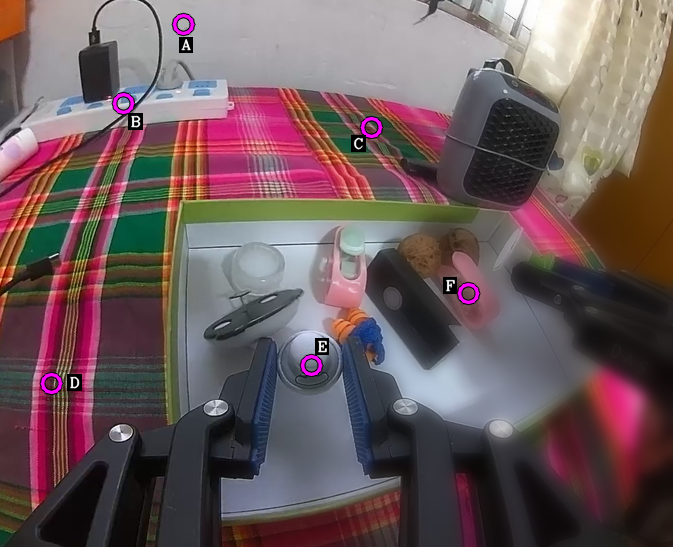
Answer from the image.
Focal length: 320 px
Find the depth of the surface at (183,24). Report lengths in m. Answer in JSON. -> {"answer_m": 0.316}
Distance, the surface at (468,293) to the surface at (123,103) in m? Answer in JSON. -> {"answer_m": 0.357}
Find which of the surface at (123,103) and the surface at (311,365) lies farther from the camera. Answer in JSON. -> {"answer": "surface at (123,103)"}
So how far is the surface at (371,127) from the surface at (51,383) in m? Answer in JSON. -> {"answer_m": 0.397}
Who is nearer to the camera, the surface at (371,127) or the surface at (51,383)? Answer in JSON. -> {"answer": "surface at (51,383)"}
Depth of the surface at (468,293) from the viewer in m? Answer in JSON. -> {"answer_m": 0.184}
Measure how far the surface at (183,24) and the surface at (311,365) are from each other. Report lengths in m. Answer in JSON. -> {"answer_m": 0.495}
